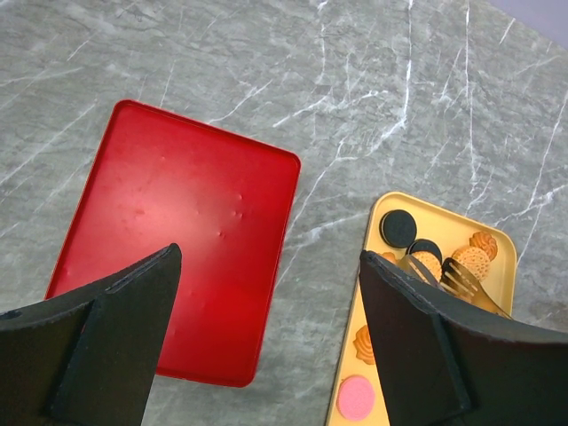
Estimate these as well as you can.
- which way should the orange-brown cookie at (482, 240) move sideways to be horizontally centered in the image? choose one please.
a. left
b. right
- a. left
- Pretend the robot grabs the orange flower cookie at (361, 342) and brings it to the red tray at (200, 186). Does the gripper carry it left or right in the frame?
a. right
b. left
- b. left
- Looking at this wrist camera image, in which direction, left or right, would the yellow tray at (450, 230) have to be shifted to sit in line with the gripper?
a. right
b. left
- b. left
